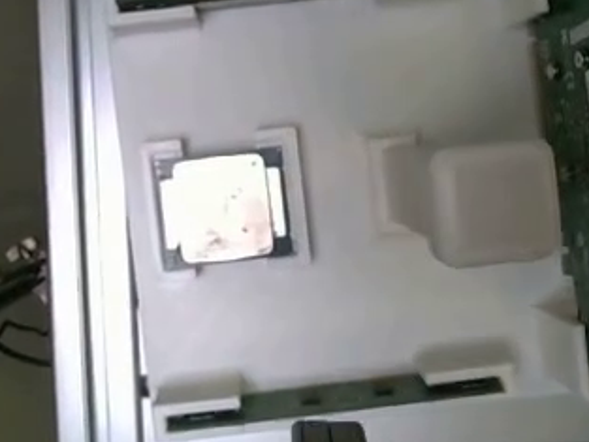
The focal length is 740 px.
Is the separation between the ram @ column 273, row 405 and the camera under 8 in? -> no
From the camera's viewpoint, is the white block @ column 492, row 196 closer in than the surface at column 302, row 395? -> yes
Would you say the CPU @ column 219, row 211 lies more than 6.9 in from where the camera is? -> yes
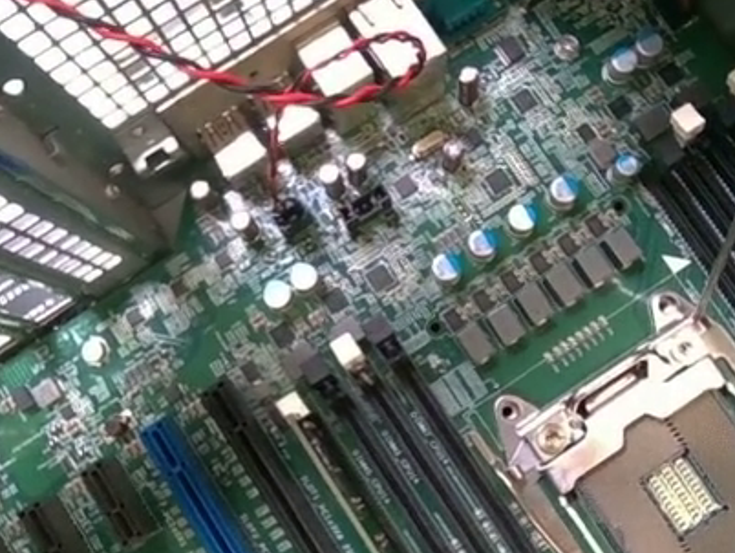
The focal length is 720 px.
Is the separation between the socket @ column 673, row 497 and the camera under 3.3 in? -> no
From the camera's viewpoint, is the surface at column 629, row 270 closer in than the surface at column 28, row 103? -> no
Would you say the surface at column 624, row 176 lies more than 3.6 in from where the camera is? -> yes
